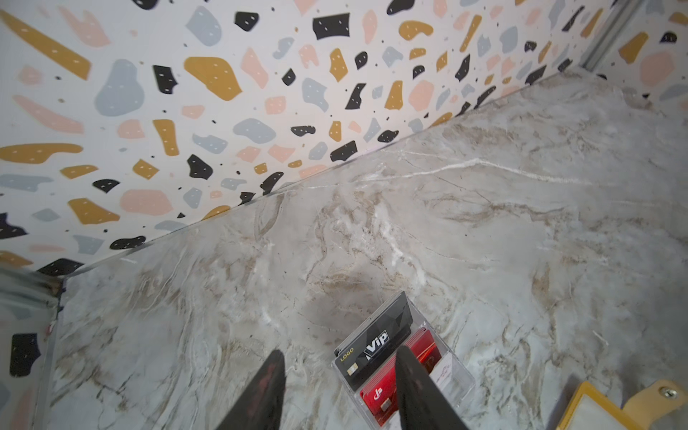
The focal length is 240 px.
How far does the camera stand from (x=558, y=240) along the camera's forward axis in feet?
1.161

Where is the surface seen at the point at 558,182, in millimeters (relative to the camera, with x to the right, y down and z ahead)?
(368, -70, 408)

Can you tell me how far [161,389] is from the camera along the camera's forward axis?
28.7 centimetres

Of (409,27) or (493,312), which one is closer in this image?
(493,312)

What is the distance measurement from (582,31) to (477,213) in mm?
503

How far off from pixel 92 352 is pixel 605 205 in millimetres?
761

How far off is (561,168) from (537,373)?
1.097 ft

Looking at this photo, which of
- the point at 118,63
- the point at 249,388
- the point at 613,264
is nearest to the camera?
the point at 249,388

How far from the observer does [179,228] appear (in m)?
0.419

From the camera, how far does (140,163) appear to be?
0.321 metres

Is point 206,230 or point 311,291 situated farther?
point 206,230

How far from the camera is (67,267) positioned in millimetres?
377

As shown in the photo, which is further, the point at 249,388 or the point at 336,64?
the point at 336,64

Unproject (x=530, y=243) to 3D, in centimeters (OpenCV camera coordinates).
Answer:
(28.0, 2.2, 35.5)

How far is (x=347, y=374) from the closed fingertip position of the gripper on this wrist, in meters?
0.164

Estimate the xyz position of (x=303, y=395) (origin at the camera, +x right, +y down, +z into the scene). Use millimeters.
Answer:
(-41, 179, 276)

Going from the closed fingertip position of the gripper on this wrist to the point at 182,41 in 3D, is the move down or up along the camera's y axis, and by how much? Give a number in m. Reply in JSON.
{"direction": "up", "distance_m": 0.235}

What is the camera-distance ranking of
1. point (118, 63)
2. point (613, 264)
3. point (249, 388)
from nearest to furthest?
point (249, 388) < point (118, 63) < point (613, 264)

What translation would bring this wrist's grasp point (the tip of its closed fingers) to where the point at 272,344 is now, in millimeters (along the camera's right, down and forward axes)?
(-83, 87, 211)

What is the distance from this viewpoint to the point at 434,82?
1.475ft

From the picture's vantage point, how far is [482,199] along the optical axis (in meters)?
0.398

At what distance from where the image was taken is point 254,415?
0.065 m

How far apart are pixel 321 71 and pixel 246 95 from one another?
0.359 feet

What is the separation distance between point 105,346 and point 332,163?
0.423 meters

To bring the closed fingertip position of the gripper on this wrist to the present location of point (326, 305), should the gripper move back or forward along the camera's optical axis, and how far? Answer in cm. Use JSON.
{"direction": "forward", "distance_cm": 23.1}

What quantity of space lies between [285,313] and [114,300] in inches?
9.94

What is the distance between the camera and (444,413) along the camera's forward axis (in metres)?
0.064
